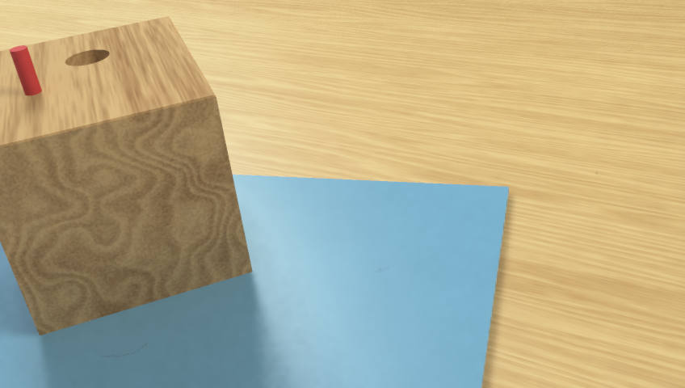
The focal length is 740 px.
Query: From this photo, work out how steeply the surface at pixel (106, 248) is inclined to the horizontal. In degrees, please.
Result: about 90 deg
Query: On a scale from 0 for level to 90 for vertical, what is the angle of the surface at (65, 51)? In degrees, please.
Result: about 0 deg
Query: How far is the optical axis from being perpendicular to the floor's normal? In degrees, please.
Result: about 31 deg
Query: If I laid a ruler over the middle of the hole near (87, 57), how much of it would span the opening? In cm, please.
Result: about 1.4 cm
